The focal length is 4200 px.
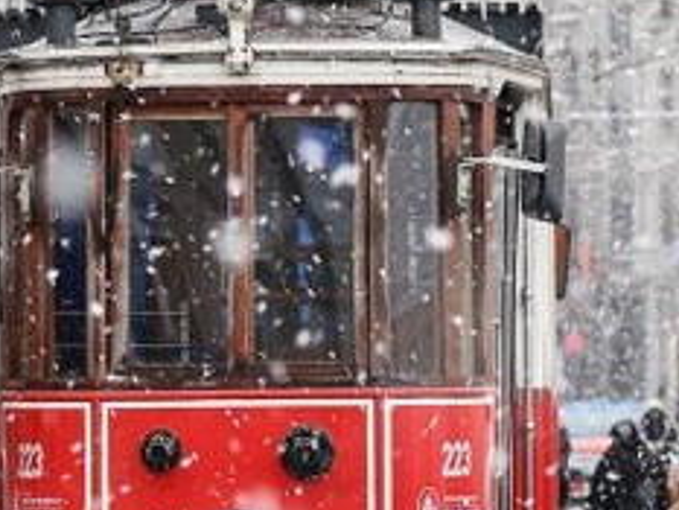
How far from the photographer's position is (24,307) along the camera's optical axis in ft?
45.0

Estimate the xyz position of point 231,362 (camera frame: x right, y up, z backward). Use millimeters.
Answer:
(-347, -347, -13515)

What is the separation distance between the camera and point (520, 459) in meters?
14.9

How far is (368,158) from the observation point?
13.6 m

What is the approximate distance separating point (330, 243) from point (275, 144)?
367mm

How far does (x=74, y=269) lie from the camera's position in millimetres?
13619

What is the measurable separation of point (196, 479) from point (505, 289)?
136cm

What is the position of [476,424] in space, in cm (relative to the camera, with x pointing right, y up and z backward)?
(45, -55, -1380)

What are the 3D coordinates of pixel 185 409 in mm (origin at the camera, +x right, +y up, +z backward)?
(-497, -497, -13500)

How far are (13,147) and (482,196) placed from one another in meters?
1.55

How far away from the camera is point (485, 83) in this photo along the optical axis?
13766 mm

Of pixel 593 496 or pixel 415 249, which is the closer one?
pixel 415 249

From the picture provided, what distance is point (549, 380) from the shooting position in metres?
16.8

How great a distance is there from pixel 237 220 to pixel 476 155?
84cm

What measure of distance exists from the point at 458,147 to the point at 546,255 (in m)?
2.87

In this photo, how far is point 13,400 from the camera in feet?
45.2

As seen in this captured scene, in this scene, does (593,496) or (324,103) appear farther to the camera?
(593,496)

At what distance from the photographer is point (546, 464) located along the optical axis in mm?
16291

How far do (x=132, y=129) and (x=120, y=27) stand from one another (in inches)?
18.5

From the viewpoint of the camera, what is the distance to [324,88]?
535 inches

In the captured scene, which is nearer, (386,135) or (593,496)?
(386,135)
